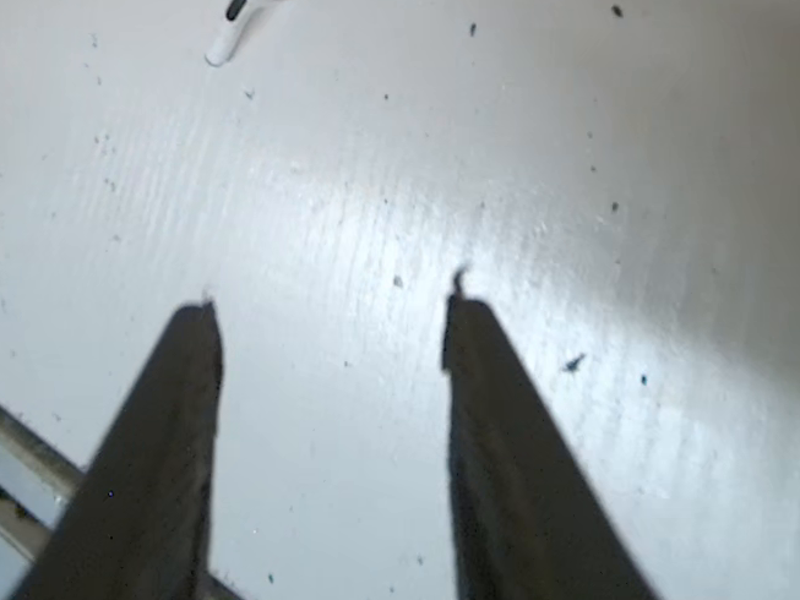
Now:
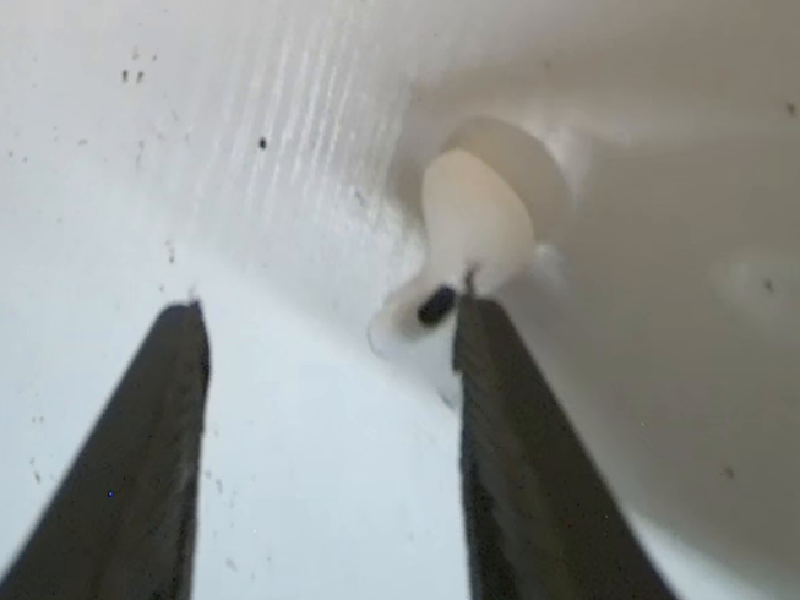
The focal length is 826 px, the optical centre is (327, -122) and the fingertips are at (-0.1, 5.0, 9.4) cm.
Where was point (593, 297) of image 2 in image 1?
[322, 14]
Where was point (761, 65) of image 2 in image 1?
out of view
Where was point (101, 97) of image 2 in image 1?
out of view
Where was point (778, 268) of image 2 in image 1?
out of view
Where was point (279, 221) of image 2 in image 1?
[160, 6]
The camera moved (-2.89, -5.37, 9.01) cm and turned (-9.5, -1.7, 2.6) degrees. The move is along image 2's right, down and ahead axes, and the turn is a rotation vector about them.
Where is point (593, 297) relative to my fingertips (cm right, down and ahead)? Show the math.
In image 1: (322, 14)
Lens distortion: small
Without the rotation = (322, 14) rotated by (9.5, 1.7, -2.6) degrees = (349, -125)
Shift in y = -125 - 297 = -422 px
Pixels from centre = -125 - (-122) = -3 px
Depth = (focal length * move down - pixels from centre * move ahead) / shift = (826 * (-5.37) - (-3) * 9.01) / (-422) = (-4435.62 - (-27.03)) / (-422) = -4408.59 / (-422) = 10.4 cm
Right of the camera: about 3.4 cm
Down from the camera: about 5.0 cm
Offset = (right, down, depth) - fingertips = (3.4, 5.0, 10.4) - (-0.1, 5.0, 9.4) = (3.5, 0.0, 1.0) cm
Is that point where the fingertips would close? maybe
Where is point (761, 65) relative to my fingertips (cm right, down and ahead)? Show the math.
In image 1: out of view, so can't triangulate
Estimated depth: about 9.8 cm
Right of the camera = (x - centre x) * depth / focal length = (761 - 327) * 9.8 / 826 = 5.1 cm
Down from the camera = (y - centre y) * depth / focal length = (65 - (-122)) * 9.8 / 826 = 2.2 cm
Offset = (right, down, depth) - fingertips = (5.1, 2.2, 9.8) - (-0.1, 5.0, 9.4) = (5.2, -2.8, 0.4) cm
Is that point where the fingertips would close? no
